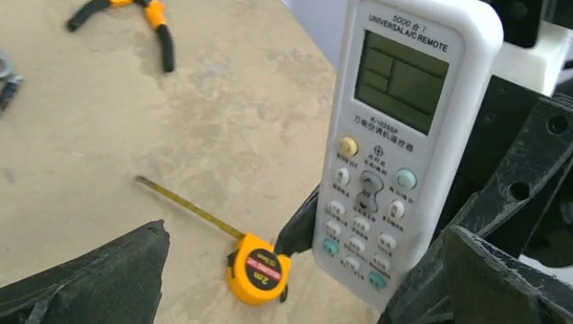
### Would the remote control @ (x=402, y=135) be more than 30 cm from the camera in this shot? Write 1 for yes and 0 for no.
0

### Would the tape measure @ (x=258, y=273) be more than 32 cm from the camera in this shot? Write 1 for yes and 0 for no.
1

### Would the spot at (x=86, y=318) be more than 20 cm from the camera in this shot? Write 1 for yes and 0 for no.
0

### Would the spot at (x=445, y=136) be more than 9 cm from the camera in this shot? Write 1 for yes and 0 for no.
1

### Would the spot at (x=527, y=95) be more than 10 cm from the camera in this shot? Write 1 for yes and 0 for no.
1

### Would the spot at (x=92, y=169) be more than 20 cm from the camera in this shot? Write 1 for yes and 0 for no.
1

